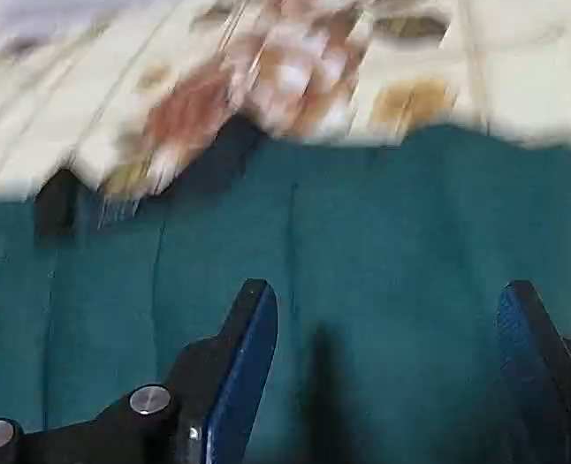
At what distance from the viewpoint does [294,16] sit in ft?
1.50

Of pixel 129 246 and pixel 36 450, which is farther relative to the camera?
pixel 129 246

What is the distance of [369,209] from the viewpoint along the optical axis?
0.20 m

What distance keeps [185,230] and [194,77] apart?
10.43 inches

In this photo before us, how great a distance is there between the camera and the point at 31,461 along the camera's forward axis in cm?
7.4

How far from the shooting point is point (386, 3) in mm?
423

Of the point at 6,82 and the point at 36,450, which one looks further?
the point at 6,82

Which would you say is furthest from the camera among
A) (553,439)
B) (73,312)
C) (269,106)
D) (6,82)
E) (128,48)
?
(6,82)

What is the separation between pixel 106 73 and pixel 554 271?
46.7 cm

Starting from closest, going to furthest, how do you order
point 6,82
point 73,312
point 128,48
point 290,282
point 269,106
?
point 290,282 → point 73,312 → point 269,106 → point 128,48 → point 6,82

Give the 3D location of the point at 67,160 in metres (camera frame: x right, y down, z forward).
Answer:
(-0.182, -0.053, 0.426)

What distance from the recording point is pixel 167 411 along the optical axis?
0.254 ft

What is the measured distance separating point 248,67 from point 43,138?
0.686ft

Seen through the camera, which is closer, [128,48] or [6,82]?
[128,48]

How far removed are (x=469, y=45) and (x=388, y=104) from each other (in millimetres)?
79

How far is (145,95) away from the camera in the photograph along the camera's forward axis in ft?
1.48

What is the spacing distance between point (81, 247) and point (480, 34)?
0.29 metres

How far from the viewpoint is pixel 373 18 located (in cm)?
41.2

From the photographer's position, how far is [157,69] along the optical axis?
47.8cm

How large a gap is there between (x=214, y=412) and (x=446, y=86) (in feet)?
0.96

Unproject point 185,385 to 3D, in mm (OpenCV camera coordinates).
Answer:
(-17, 25, 85)

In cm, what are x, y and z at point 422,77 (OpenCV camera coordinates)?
(8.8, -10.0, 33.7)

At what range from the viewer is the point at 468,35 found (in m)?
0.35
